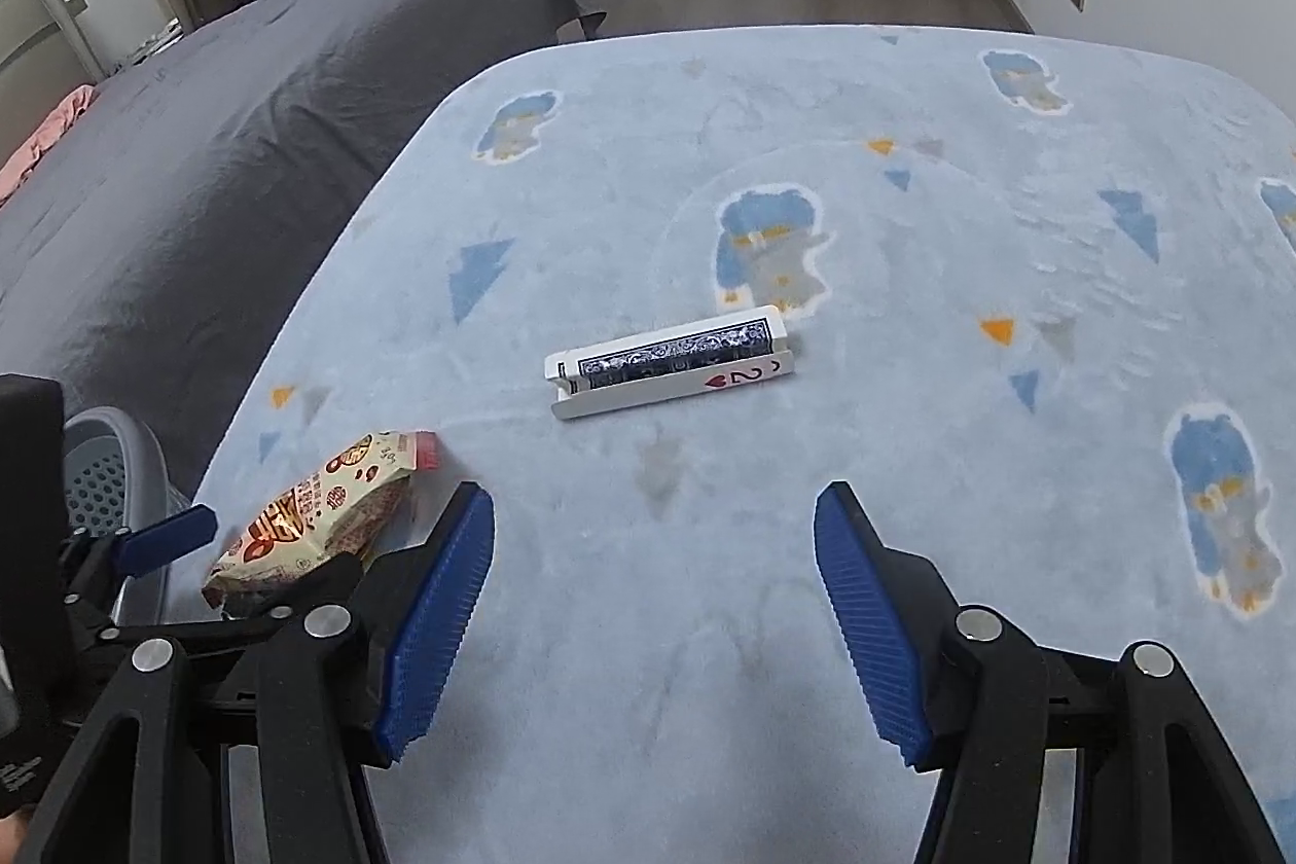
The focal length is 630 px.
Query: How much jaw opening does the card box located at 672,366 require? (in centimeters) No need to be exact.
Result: 3 cm
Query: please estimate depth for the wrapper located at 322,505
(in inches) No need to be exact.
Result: 9 in
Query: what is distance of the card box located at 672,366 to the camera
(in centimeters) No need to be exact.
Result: 24 cm
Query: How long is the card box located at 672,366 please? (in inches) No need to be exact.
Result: 4 in
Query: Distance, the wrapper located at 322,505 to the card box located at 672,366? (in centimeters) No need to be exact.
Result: 15 cm
